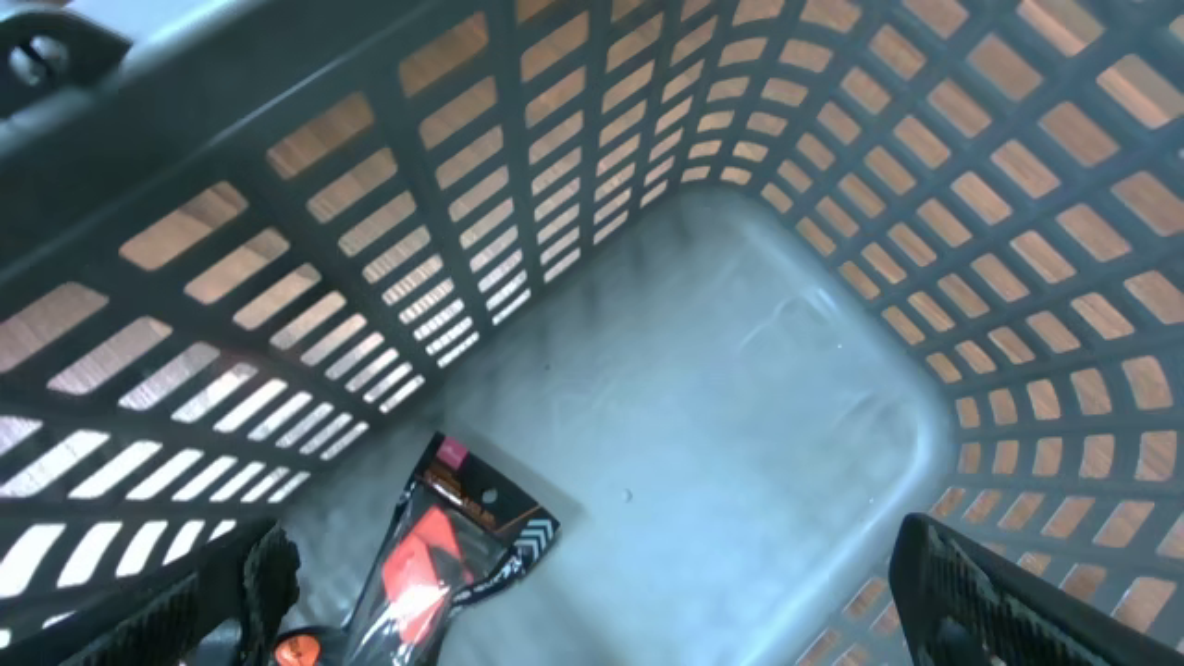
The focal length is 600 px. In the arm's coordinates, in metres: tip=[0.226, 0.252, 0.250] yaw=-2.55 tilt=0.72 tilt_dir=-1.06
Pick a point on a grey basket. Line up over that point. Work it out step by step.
Grey basket: at (335, 160)
Spot straight below the gripper: (559, 510)
Offset right in the image ≈ -0.060 m
Offset up in the image ≈ 0.088 m
Image right, in the arm's axes = (cos(yaw), sin(yaw)) = (cos(-2.55), sin(-2.55)) = (-0.830, -0.558)
Image up, in the arm's axes = (-sin(yaw), cos(yaw)) = (0.558, -0.830)
Move = offset right * image right + offset up * image up = -0.060 * (-0.830, -0.558) + 0.088 * (0.558, -0.830) = (0.099, -0.040) m
Target = tip + move = (0.226, 0.252) + (0.099, -0.040) = (0.325, 0.212) m
Distance to move = sqrt(0.099^2 + (-0.040)^2) = 0.107 m
Lined up before the move (within 0.02 m)? 0.107 >= 0.02, so no
